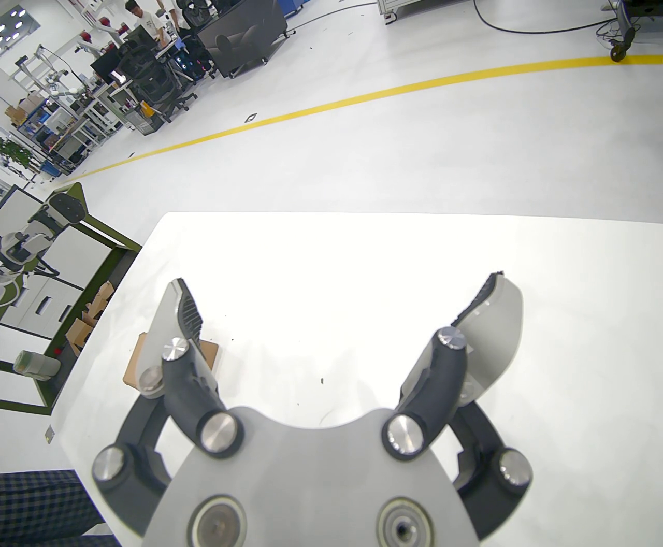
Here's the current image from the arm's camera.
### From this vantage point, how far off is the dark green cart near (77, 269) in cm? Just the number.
123.7

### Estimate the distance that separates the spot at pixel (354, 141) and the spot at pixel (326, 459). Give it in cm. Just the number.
170.0

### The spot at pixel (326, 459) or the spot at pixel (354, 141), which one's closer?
spot at pixel (326, 459)

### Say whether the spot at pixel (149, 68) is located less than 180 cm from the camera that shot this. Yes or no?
no

